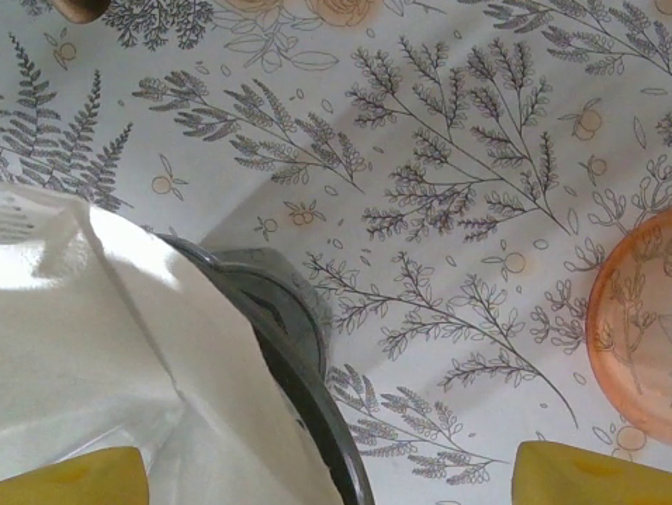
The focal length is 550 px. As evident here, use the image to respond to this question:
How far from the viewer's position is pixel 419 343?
24.4cm

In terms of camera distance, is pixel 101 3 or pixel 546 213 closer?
pixel 101 3

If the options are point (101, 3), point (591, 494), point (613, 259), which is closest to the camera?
point (591, 494)

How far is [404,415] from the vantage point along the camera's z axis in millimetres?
245

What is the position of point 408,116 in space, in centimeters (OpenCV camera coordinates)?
(3.2, -6.0, 24.2)

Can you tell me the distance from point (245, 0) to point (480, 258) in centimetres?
15.3

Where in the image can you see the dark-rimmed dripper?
(322,410)

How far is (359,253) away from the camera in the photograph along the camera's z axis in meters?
0.244

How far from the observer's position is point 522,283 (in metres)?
0.243

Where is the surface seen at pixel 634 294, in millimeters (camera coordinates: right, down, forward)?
(129, 18, 238)

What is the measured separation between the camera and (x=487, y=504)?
0.245m

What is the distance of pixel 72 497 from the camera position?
0.071 m

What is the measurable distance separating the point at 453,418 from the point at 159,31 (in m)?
0.216

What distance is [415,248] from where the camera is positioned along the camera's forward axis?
0.243m

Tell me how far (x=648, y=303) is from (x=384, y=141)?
13.4 centimetres

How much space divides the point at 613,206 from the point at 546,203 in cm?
2.9

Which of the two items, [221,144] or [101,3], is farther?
[221,144]

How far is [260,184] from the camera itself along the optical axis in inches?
9.59
